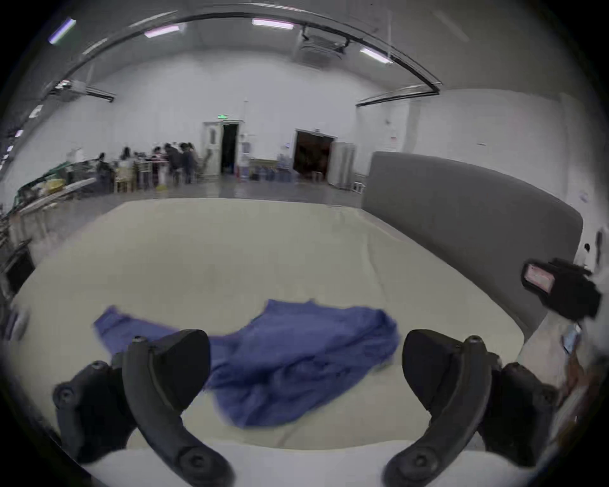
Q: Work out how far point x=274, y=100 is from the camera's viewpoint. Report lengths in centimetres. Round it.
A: Roughly 523 centimetres.
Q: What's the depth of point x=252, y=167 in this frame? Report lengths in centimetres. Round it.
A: Roughly 598 centimetres.
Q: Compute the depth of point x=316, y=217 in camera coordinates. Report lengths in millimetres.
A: Roughly 1048 millimetres.
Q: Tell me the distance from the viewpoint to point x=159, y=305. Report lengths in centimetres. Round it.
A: Roughly 30 centimetres.
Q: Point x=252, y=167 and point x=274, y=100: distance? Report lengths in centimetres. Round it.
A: Roughly 276 centimetres.
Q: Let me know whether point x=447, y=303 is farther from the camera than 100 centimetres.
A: No.
